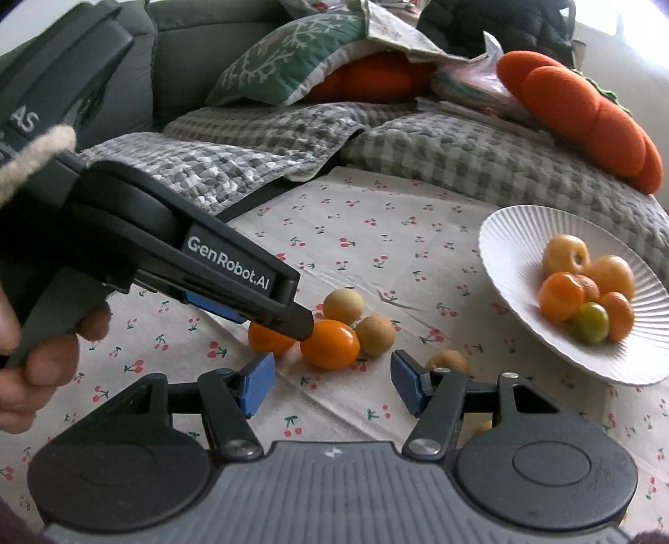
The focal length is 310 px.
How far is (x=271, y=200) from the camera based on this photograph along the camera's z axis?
36.1cm

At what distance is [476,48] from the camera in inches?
30.52

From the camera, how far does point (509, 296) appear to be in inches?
7.12

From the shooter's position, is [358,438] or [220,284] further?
[358,438]

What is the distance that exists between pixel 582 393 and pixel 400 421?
13.7 cm

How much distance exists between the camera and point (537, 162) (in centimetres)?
31.3

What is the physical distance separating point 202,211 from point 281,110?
484mm

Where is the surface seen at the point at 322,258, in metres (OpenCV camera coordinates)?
(-0.009, -0.023, 0.279)

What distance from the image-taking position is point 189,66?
601mm

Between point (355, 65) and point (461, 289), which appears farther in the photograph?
point (355, 65)

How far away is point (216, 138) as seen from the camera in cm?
50.9

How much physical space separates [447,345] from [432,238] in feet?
0.435

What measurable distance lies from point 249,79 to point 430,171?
1.226 feet

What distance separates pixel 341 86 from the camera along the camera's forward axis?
52.2 centimetres

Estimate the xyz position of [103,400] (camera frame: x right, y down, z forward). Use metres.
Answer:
(-0.164, 0.083, 0.167)

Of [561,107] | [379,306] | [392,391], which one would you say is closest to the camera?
[392,391]

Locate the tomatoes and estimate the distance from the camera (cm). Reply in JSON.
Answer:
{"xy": [330, 344], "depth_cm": 17.9}

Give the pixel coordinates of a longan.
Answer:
(448, 361)

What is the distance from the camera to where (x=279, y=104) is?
1.453 ft
